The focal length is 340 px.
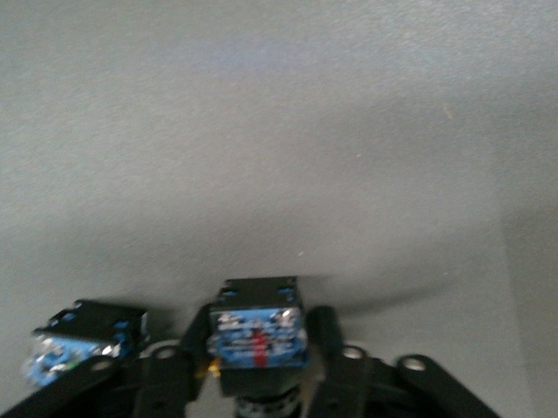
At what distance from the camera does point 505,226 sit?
14.3 cm

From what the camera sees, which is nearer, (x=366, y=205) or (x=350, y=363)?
(x=350, y=363)

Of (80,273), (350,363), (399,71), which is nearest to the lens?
(350,363)

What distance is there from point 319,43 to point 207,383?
16.0 centimetres

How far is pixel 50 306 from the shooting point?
15.4 centimetres

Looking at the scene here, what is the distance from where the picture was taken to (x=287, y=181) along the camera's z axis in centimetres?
14.0

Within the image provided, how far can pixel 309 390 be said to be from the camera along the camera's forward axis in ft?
0.529

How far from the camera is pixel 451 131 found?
13.4cm

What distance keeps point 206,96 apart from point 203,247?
63 mm

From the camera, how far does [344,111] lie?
0.133 metres

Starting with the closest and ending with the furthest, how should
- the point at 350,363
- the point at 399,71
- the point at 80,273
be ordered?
the point at 350,363
the point at 399,71
the point at 80,273

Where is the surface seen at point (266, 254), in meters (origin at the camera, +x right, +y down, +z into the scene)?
(-0.007, 0.019, 0.147)

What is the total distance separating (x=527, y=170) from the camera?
0.137 m

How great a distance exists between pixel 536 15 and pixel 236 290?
0.511 feet

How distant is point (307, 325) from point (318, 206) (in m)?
0.055

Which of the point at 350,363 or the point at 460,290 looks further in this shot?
the point at 460,290

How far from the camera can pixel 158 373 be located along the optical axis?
105 mm

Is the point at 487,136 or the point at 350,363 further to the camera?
the point at 487,136

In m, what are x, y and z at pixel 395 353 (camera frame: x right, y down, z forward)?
(0.053, 0.067, 0.157)

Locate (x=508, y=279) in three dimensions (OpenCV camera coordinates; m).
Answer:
(0.101, 0.031, 0.148)

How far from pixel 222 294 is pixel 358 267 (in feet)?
0.195

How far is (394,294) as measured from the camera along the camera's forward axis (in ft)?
0.493

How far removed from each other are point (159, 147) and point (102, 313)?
7.7cm
